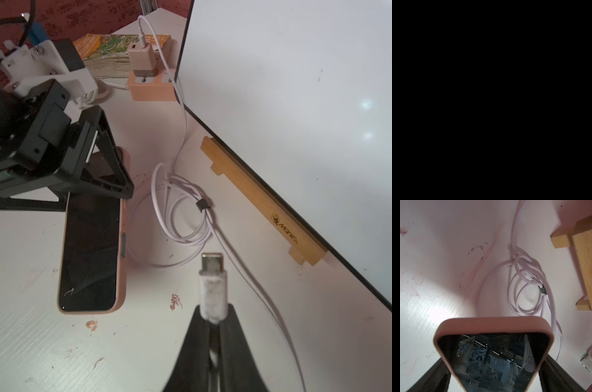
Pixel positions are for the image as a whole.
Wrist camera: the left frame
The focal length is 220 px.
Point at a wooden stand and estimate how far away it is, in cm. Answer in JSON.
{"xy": [265, 203], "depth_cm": 24.6}
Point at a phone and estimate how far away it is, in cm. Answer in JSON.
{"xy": [92, 250], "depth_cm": 21.1}
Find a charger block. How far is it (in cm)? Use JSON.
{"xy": [141, 57], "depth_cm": 38.3}
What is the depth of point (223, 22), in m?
0.250
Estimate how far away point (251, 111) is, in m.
0.253
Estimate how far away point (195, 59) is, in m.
0.297
